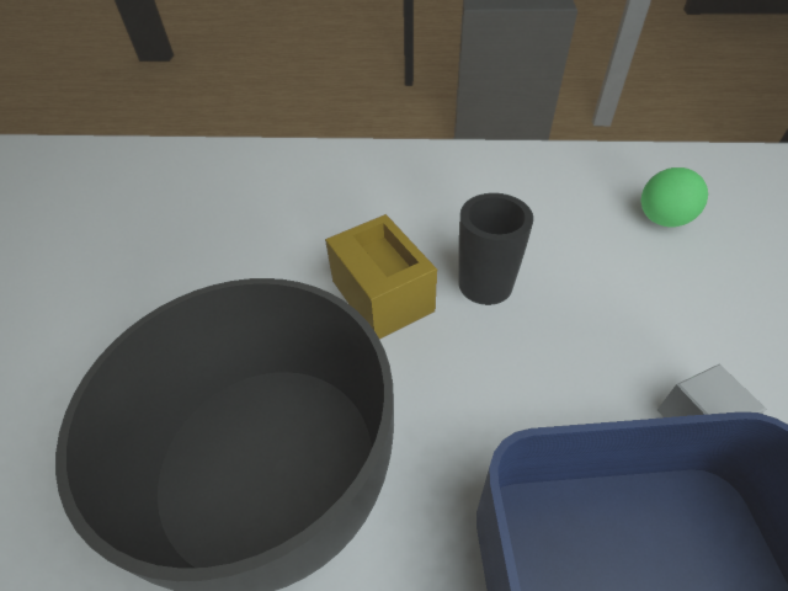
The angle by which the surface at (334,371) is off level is 74°.
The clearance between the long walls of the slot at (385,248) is 1in.
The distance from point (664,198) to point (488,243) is 6in.
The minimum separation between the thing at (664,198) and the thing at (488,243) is 4in.
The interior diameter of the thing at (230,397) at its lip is 5in.
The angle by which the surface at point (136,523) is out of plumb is 12°.
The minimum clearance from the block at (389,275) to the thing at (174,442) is 1in.
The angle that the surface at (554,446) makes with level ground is 90°.
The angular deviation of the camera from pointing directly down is 41°.
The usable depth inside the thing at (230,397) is 3in.
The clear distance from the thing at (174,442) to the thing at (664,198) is 10in.
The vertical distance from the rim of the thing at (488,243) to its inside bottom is 2in.
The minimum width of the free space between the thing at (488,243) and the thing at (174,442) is 4in.
